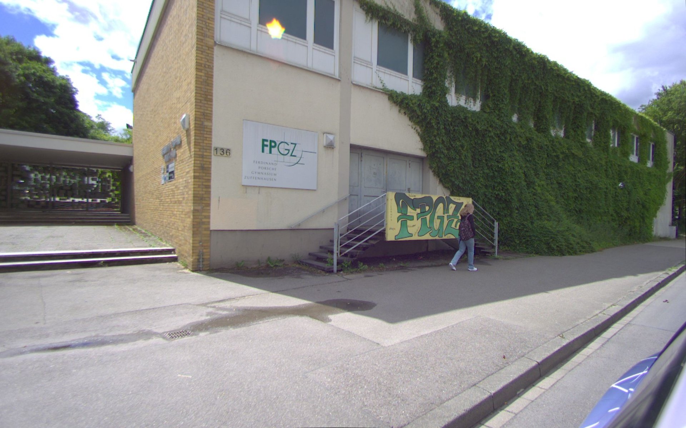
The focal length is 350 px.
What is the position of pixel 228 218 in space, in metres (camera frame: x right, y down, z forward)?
(-2.46, 0.18, 7.95)

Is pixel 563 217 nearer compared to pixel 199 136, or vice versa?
pixel 199 136

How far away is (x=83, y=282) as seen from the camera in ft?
20.3

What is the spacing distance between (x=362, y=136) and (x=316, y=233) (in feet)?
9.87

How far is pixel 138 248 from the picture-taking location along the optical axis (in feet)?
27.9

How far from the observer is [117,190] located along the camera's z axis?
73.3ft

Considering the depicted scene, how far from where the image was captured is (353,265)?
8.74 meters

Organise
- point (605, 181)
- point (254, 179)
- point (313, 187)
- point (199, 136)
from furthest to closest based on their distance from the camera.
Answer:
point (605, 181) → point (313, 187) → point (254, 179) → point (199, 136)

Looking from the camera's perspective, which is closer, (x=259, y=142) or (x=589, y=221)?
(x=259, y=142)

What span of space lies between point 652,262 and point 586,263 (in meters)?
3.12

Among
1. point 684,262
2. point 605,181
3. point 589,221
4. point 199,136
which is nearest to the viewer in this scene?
point 199,136

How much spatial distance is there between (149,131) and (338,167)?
8.02m

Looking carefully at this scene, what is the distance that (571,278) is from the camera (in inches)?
326

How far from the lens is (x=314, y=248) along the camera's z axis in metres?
9.30

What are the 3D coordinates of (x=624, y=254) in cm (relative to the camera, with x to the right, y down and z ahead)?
(1116, 169, 1386)

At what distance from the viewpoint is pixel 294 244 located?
8960 millimetres

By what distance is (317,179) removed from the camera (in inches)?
365

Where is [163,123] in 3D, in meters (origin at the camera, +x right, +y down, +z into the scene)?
(-5.31, -2.52, 10.79)

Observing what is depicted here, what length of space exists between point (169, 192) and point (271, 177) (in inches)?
131

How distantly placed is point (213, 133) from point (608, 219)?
70.7ft

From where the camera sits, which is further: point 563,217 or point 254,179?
point 563,217

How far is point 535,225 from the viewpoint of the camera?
1382cm

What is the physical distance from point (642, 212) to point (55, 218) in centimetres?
3396
